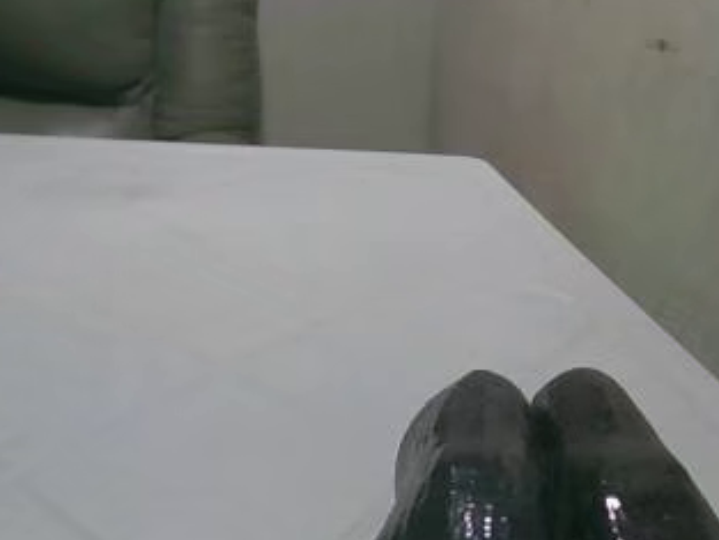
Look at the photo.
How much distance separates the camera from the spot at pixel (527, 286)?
about 57.3 cm

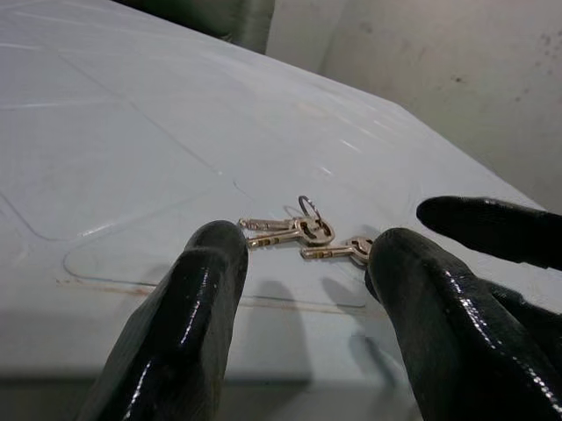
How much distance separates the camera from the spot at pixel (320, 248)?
about 18.8 cm

